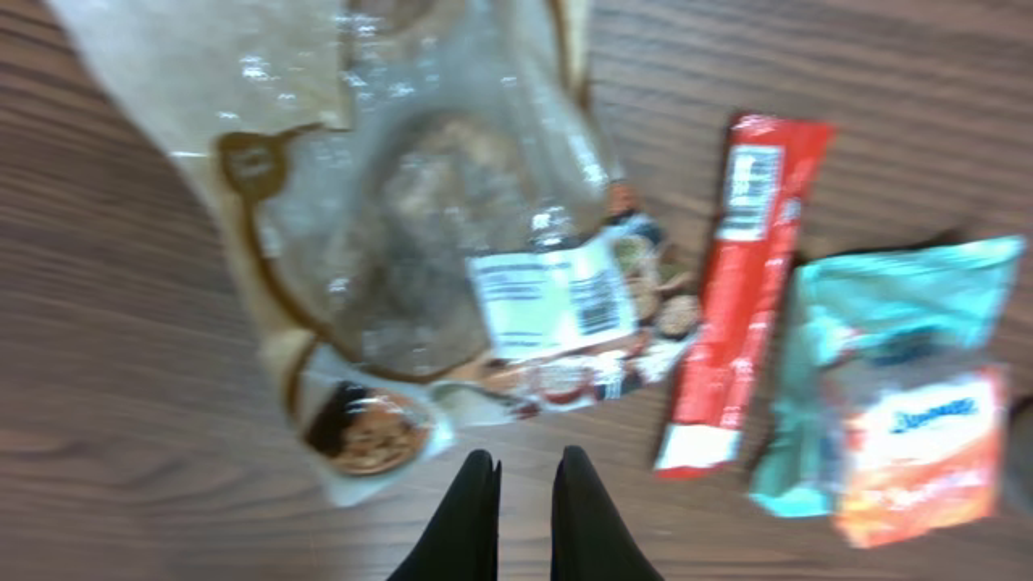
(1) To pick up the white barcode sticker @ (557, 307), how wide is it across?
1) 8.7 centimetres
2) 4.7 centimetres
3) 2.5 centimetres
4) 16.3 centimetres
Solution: 2)
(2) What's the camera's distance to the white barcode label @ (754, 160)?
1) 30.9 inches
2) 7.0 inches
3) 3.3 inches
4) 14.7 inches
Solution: 2)
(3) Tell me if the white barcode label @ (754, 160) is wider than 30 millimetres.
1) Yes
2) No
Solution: 2)
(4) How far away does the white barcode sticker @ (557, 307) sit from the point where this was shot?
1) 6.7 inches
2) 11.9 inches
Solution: 1)
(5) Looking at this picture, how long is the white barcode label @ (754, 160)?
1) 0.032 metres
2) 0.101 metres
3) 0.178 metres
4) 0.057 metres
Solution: 1)
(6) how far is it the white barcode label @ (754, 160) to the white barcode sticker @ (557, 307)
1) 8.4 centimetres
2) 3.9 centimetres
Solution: 1)
